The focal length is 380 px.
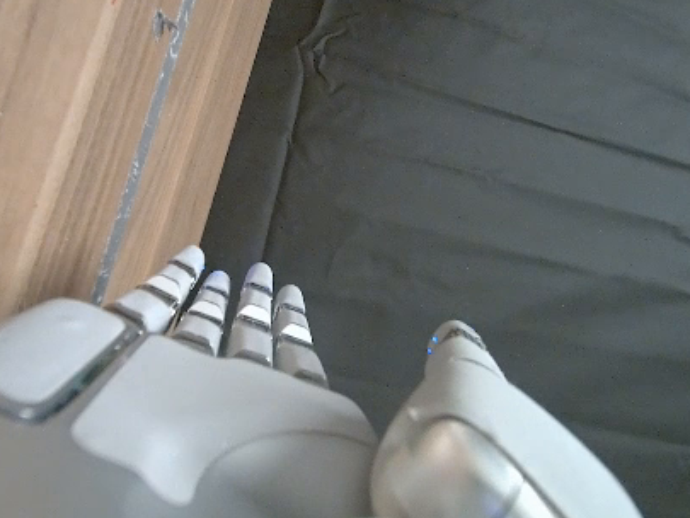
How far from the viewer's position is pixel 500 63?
60.7 centimetres

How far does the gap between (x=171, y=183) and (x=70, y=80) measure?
0.185m

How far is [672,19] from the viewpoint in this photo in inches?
26.29

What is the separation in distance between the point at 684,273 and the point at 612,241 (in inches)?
4.96

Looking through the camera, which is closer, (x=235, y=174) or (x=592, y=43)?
(x=235, y=174)

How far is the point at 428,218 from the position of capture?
22.61 inches

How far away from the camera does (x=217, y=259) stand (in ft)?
1.635

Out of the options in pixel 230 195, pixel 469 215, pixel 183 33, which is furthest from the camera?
pixel 469 215

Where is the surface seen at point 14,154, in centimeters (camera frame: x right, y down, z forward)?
(-12.6, -3.7, 12.7)

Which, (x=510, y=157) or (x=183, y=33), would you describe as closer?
(x=183, y=33)

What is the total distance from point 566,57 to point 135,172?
0.643 m

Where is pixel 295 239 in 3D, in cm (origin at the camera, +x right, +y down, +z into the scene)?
(-7.2, -2.5, 52.6)

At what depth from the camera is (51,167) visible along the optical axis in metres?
0.151

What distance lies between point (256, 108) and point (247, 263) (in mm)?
201

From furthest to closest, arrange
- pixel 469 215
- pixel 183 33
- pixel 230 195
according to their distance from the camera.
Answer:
1. pixel 469 215
2. pixel 230 195
3. pixel 183 33

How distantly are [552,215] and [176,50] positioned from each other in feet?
1.839

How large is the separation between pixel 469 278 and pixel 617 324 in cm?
24.2

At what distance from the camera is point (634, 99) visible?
25.68 inches

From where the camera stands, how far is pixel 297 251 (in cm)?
52.6

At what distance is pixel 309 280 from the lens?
52.9cm

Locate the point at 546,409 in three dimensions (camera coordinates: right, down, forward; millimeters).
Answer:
(290, 208, 613)

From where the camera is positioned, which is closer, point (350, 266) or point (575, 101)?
point (350, 266)

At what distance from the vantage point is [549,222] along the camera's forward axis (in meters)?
0.619
